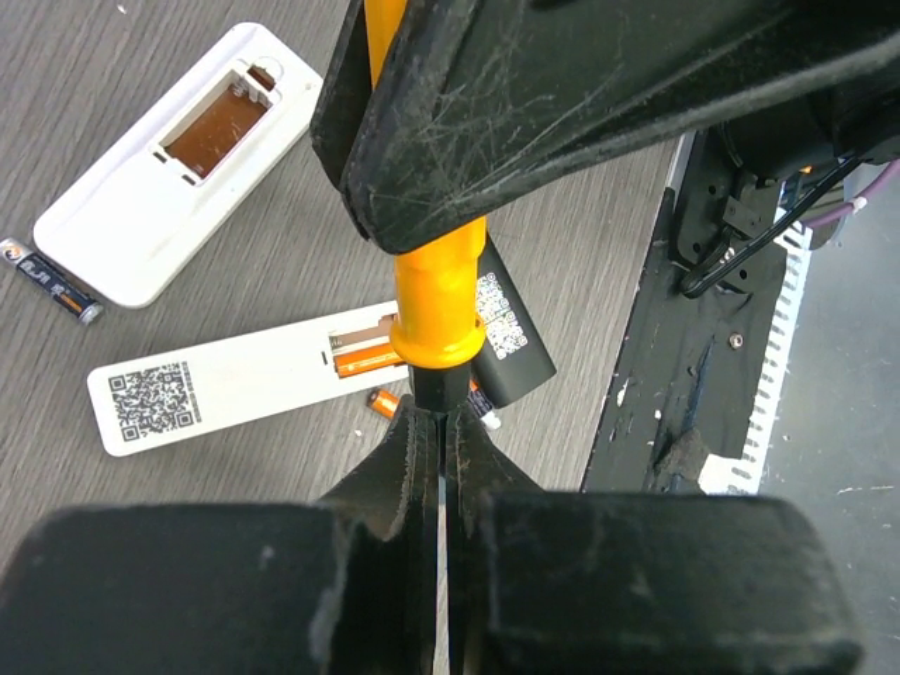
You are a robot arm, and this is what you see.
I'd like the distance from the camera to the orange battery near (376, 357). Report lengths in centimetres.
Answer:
roughly 24.5 centimetres
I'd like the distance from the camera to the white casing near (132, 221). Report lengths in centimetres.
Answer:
roughly 21.3 centimetres
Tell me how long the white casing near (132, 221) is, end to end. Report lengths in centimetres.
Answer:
roughly 12.9 centimetres
